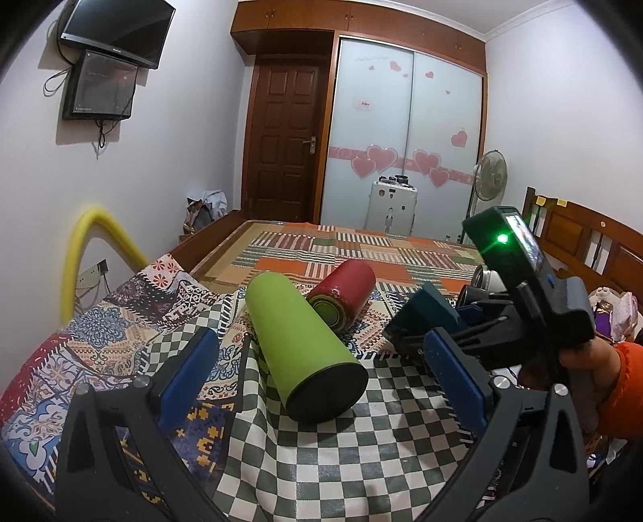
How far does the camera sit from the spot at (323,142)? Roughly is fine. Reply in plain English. The z-distance from the camera to the spot at (323,142) is 78 in.
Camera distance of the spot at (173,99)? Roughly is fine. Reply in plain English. The camera is separated from the spot at (173,99) by 44 in.
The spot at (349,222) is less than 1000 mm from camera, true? No.
